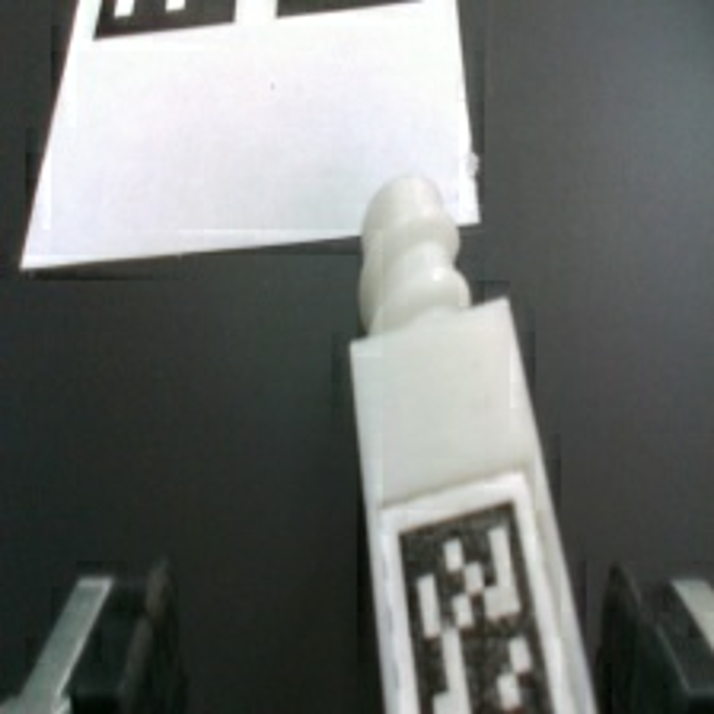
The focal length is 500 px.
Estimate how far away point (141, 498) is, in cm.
12.4
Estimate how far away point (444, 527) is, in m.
0.084
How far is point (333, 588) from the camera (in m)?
0.114
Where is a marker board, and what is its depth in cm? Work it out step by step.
Position in the image: (256, 135)
Endpoints: (49, 136), (464, 94)
Size in the image = √((464 - 49)² + (136 - 94)²) = 417 px
Real size ≈ 13.1 cm
Distance = focal length × real size / size in the image = 500 × 13.1 / 417 = 15.7 cm
